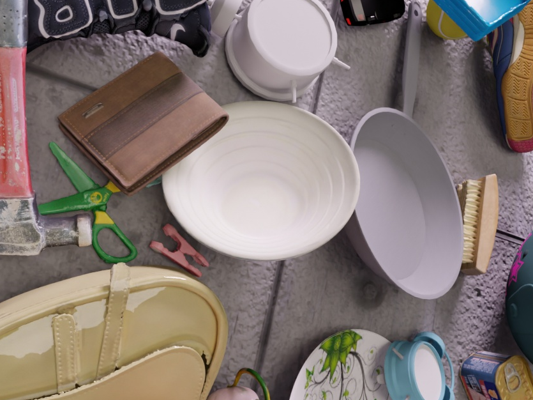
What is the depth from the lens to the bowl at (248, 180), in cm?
54.1
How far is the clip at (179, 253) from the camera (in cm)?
54.5
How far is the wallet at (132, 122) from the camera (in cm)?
52.1
